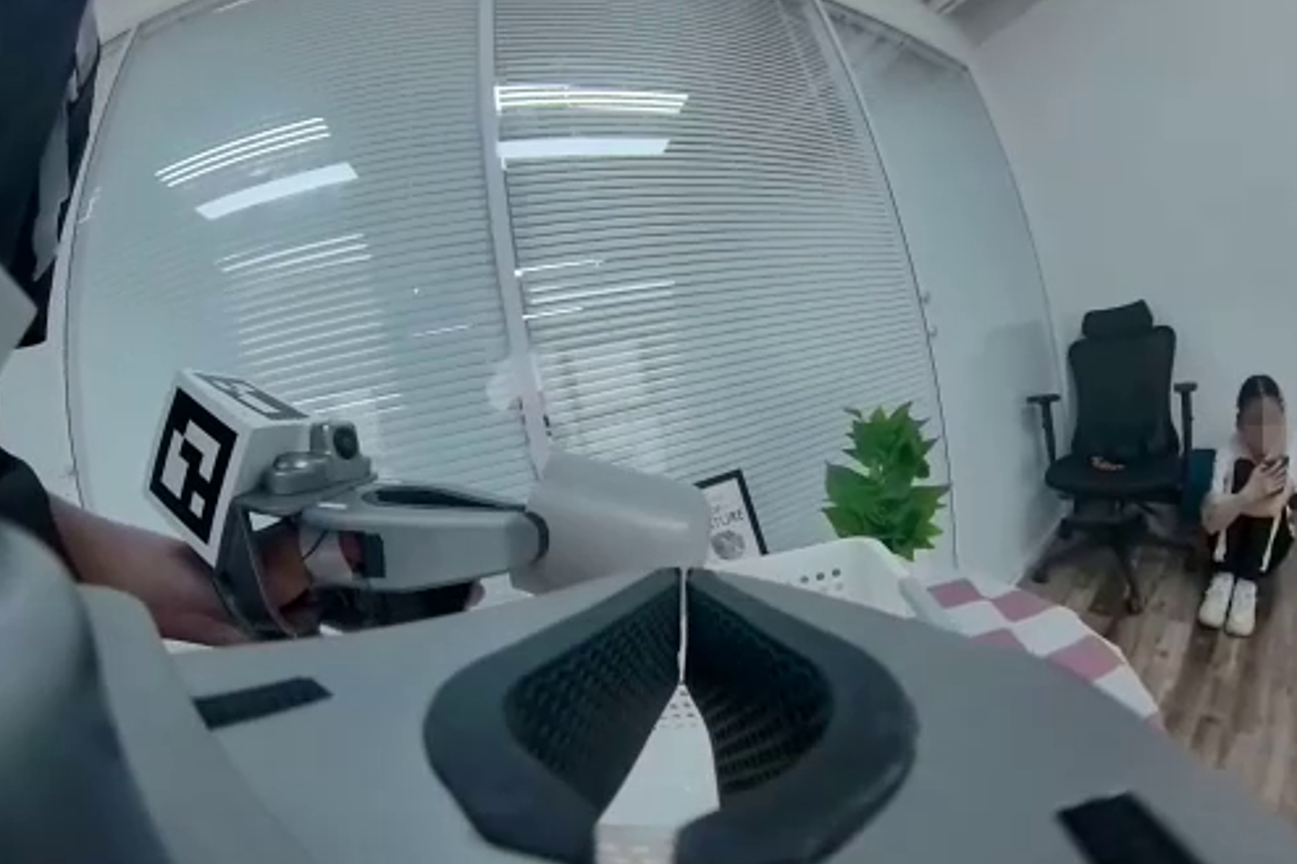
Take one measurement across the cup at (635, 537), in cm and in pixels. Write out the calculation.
Real size ≈ 7.8 cm
Edges: (543, 518), (710, 554)
Apparent size = √((710 - 543)² + (554 - 518)²) = 171 px
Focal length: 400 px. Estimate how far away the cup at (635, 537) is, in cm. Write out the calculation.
Depth = focal length · real size / apparent size = 400 · 7.8 / 171 = 18.2 cm
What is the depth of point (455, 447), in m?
0.618
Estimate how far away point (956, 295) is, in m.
1.165
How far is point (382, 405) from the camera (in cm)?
57.4
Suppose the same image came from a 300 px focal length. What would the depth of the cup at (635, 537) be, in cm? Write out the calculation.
Depth = focal length · real size / apparent size = 300 · 7.8 / 171 = 13.7 cm
